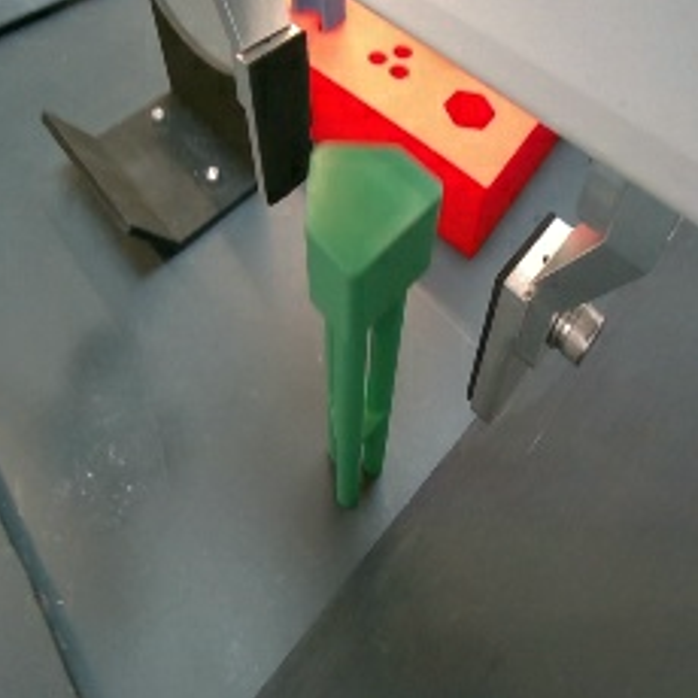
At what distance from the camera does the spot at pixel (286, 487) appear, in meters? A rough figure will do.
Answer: The spot at pixel (286, 487) sits about 0.26 meters away.
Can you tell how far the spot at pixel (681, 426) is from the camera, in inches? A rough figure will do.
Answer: Looks like 7 inches.
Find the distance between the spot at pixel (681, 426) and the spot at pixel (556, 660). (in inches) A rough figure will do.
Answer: Roughly 3 inches in a straight line.
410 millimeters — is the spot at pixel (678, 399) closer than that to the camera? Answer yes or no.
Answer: Yes
